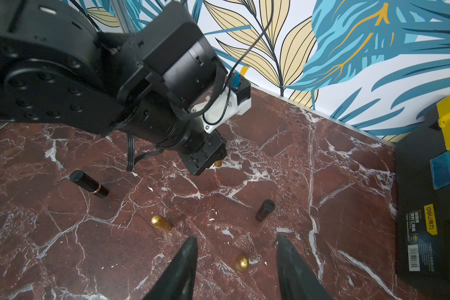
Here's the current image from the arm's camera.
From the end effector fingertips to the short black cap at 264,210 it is 0.203 m.
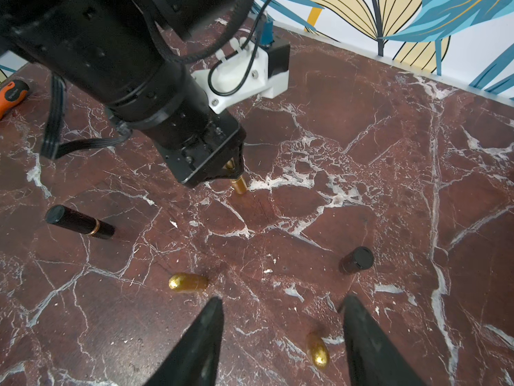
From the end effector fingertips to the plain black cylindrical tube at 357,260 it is 0.147 m.
